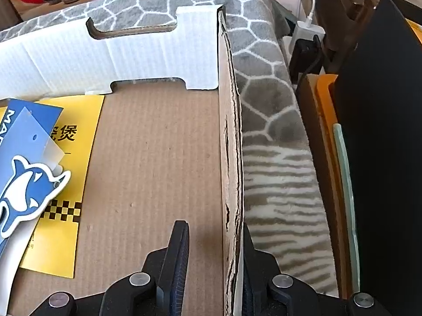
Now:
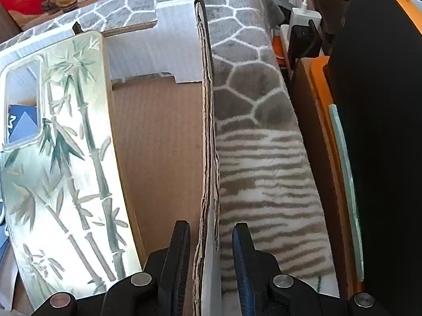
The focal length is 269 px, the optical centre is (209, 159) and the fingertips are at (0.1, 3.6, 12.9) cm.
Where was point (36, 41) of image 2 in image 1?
[45, 35]
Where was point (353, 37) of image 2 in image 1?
[365, 60]
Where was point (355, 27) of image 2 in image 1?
[368, 51]
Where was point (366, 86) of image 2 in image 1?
[374, 111]
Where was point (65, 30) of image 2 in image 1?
[78, 26]
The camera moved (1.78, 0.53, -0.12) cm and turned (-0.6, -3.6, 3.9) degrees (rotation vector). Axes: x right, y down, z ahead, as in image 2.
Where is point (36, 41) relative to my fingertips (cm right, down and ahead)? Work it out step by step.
Same point in image 1: (45, 35)
Lens distortion: too large to triangulate
Depth ≈ 13.8 cm
Right of the camera ≈ -11.4 cm
Down from the camera ≈ -7.8 cm
Offset = (right, down, depth) - fingertips = (-11.4, -7.8, 13.8) - (0.1, 3.6, 12.9) = (-11.5, -11.4, 0.9) cm
If I closed now, would that point be between the fingertips? no
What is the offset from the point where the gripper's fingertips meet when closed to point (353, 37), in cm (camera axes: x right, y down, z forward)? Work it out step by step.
Same point in image 1: (365, 60)
Lens distortion: large, but it mostly cancels out here
Corrected for the turn = (365, 60) rotated by (0.6, 3.6, -3.9) degrees = (382, 41)
Disparity in x = 382 - 353 = 29 px
Pixels from centre = 382 - 209 = 173 px
Depth = (focal length * move right - pixels from centre * move ahead) / disparity = (269 * 1.78 - 173 * (-0.12)) / 29 = (478.82 - (-20.76)) / 29 = 499.58 / 29 = 17.2 cm
Right of the camera ≈ 11.3 cm
Down from the camera ≈ -9.6 cm
Offset = (right, down, depth) - fingertips = (11.3, -9.6, 17.2) - (0.1, 3.6, 12.9) = (11.2, -13.2, 4.3) cm
If I closed now, would that point be between the fingertips? no
